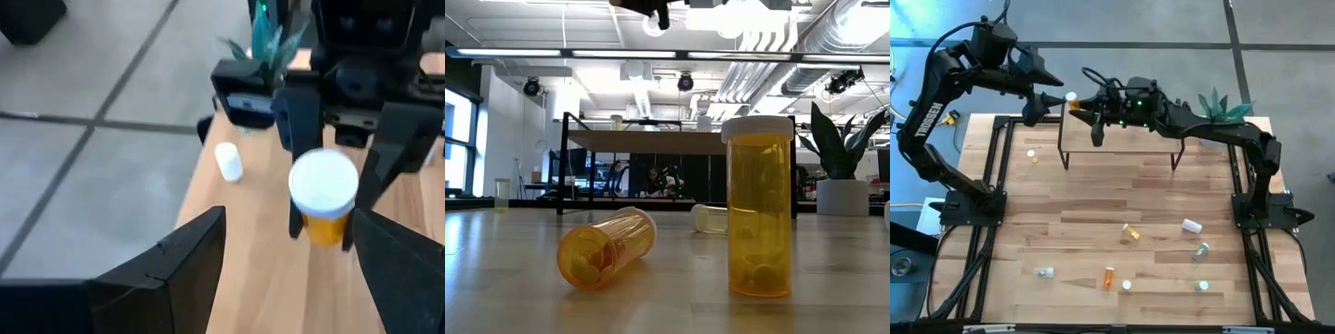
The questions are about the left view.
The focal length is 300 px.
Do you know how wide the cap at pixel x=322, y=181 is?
Close to 2.6 cm.
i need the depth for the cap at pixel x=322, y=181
It's about 11.4 cm away.
